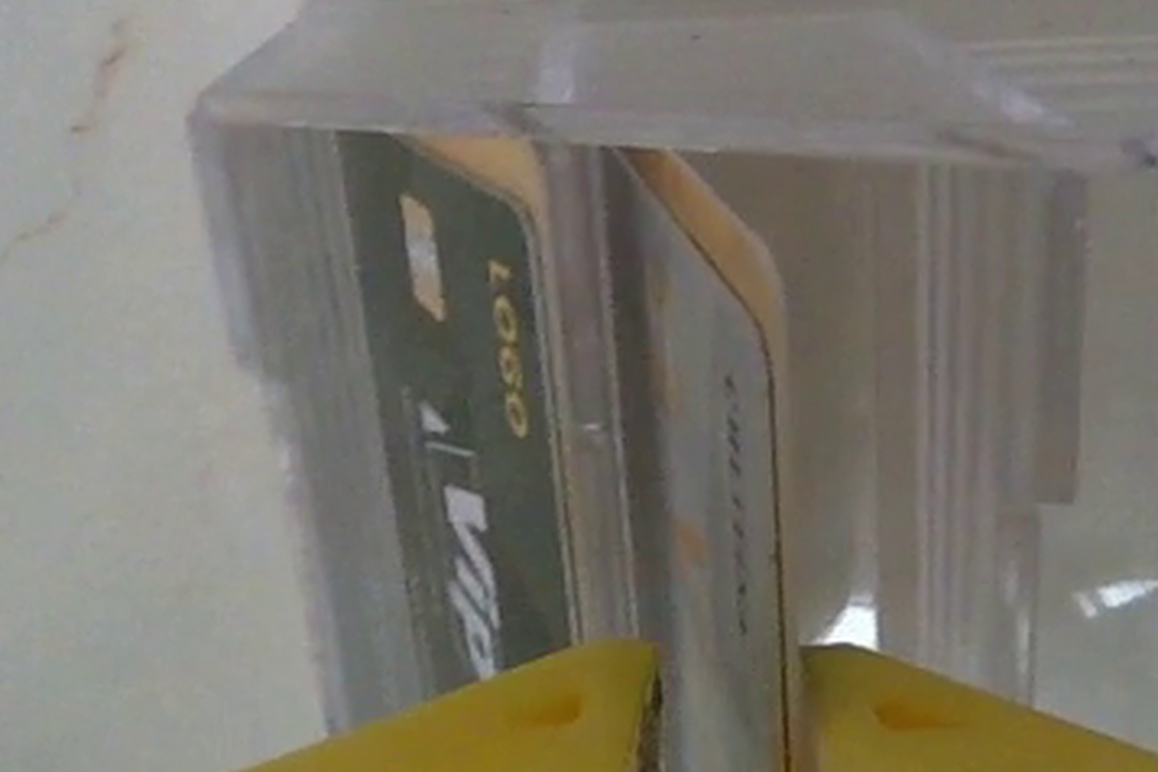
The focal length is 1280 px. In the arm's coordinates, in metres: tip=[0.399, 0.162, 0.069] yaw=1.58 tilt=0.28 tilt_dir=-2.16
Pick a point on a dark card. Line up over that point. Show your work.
Dark card: at (458, 407)
Where the gripper would land: (730, 696)
Offset right in the picture ≈ -0.032 m
Offset up in the picture ≈ 0.009 m
Picture right, in the arm's axes = (cos(yaw), sin(yaw)) = (cos(1.58), sin(1.58)) = (-0.009, 1.000)
Picture up, in the arm's axes = (-sin(yaw), cos(yaw)) = (-1.000, -0.009)
Move = offset right * picture right + offset up * picture up = -0.032 * (-0.009, 1.000) + 0.009 * (-1.000, -0.009) = (-0.009, -0.032) m
Target = tip + move = (0.399, 0.162) + (-0.009, -0.032) = (0.390, 0.130) m
Distance to move = sqrt((-0.009)^2 + (-0.032)^2) = 0.033 m
Lined up already (within 0.02 m)? 0.033 >= 0.02, so no
